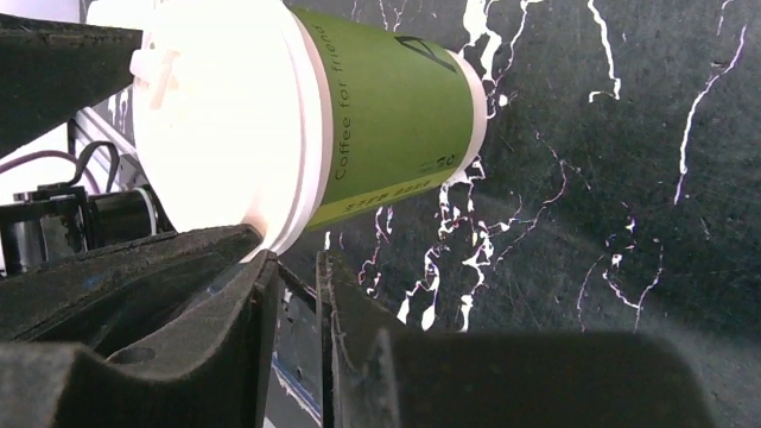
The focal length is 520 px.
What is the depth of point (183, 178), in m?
0.17
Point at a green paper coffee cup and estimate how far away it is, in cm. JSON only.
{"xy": [310, 115], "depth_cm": 13.9}
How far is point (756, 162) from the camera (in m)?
0.15
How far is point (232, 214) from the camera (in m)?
0.15
